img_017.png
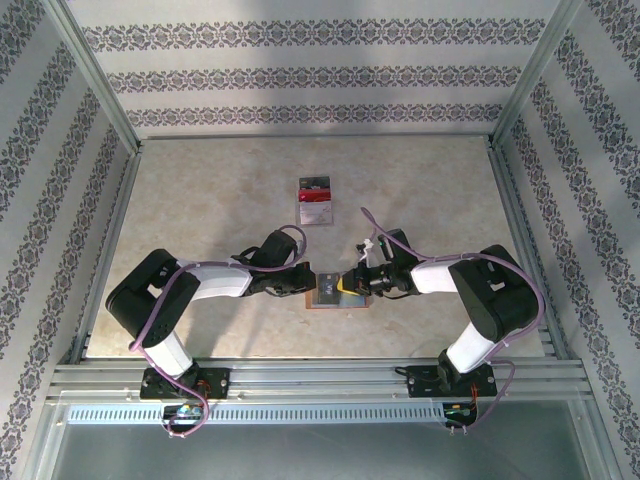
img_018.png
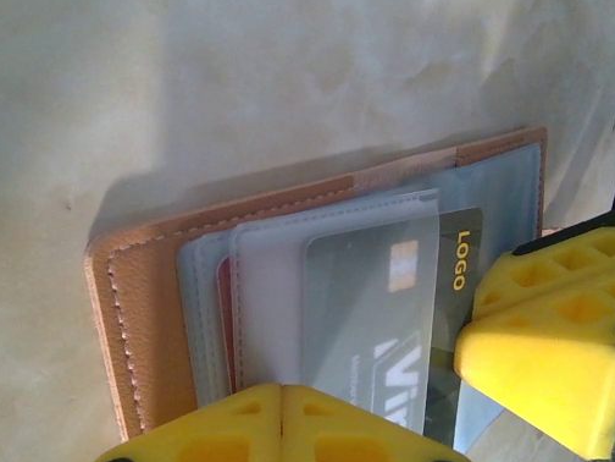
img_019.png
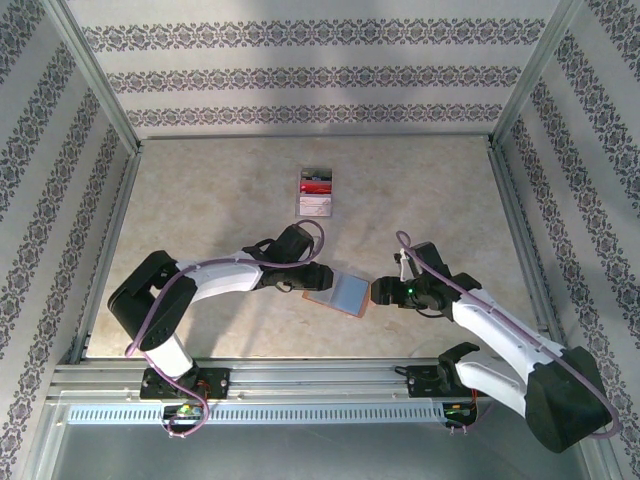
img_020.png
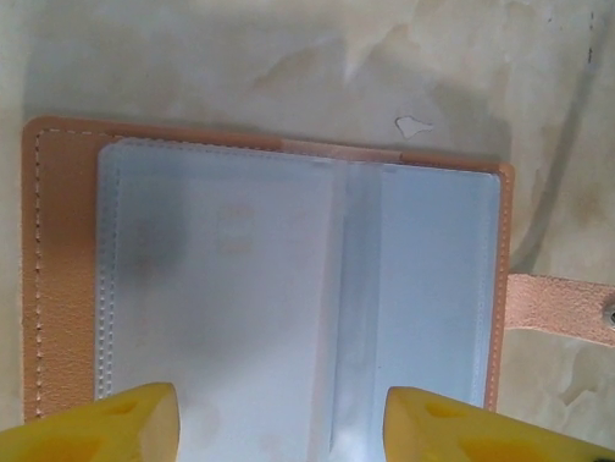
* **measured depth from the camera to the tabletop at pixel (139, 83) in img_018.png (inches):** 3
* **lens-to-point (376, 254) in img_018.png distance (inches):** 4
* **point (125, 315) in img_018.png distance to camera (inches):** 3
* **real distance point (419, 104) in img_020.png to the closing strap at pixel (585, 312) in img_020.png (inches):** 4
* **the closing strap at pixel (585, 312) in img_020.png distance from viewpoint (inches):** 7
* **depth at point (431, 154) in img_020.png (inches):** 6
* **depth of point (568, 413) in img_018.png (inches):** 4
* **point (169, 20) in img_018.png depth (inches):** 3
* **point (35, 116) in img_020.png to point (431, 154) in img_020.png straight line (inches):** 5
